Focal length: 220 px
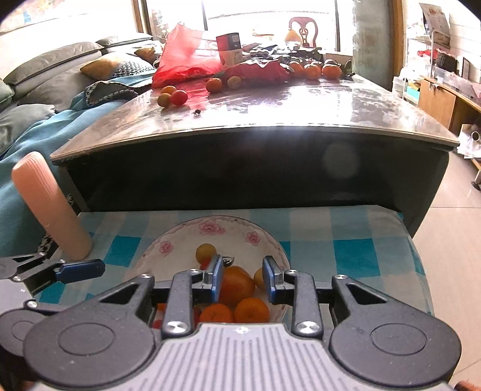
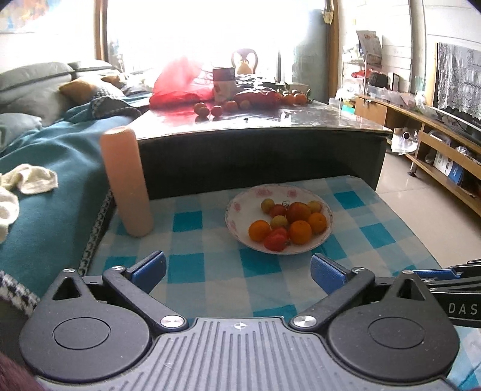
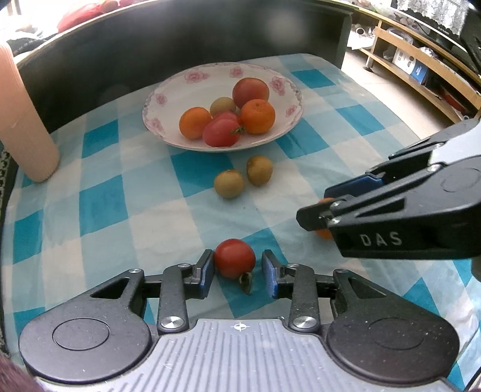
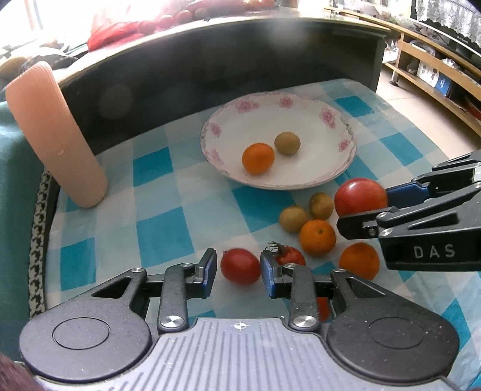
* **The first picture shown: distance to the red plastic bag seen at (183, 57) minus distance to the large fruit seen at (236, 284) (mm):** 336
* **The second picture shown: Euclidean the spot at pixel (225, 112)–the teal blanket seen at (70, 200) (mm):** 423
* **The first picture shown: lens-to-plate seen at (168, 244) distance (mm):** 279
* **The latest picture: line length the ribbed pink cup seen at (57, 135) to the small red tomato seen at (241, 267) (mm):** 215
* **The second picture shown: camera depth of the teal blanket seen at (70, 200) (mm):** 268
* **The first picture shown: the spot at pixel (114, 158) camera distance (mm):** 279
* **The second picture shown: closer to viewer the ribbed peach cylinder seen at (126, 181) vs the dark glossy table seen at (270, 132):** ribbed peach cylinder
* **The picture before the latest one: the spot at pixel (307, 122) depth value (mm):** 256
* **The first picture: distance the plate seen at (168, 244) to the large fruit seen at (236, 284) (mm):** 119
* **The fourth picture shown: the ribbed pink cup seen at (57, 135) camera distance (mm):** 163
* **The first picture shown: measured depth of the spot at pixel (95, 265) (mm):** 168
